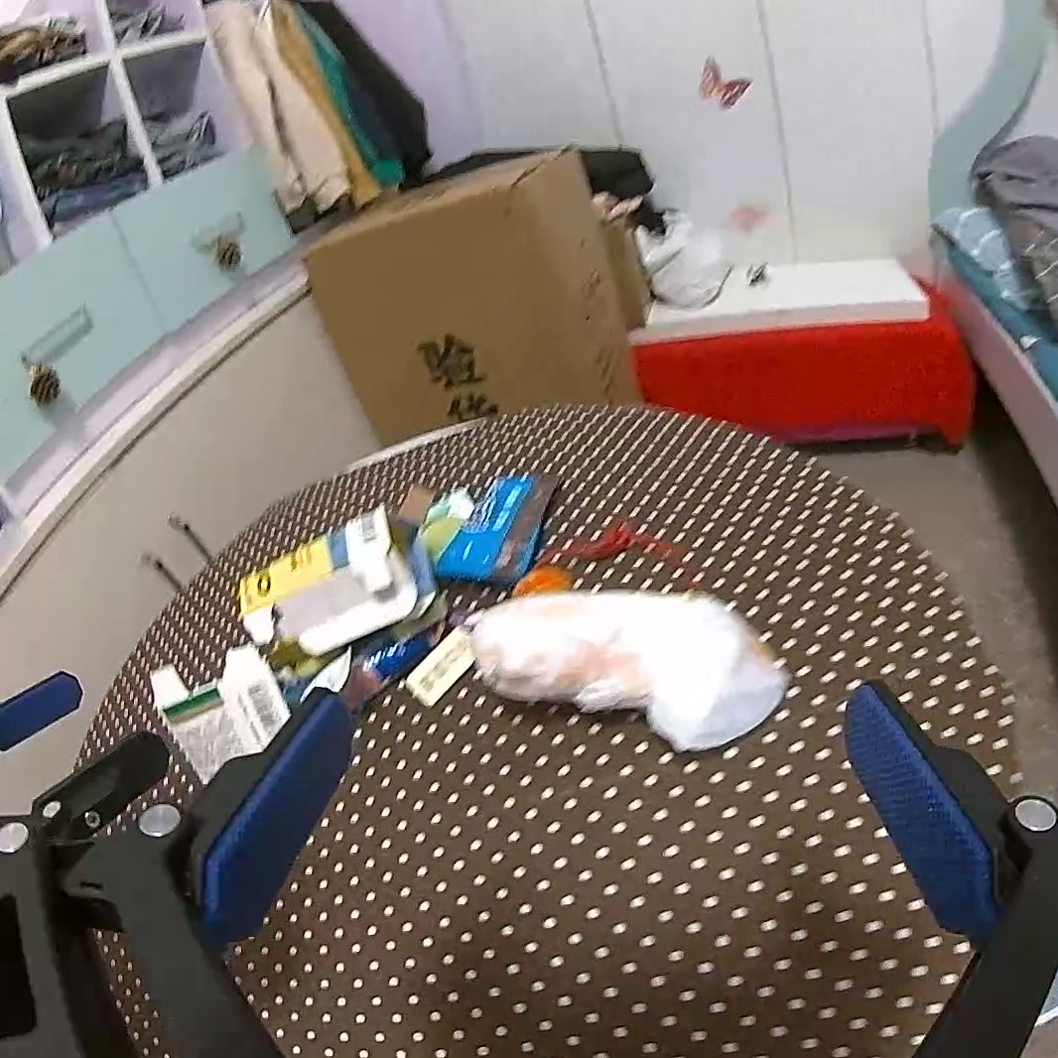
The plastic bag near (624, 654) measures 52 mm across.
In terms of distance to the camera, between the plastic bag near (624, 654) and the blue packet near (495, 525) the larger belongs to the blue packet.
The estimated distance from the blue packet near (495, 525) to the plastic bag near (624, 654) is 139 mm.
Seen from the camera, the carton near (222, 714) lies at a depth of 257 mm.
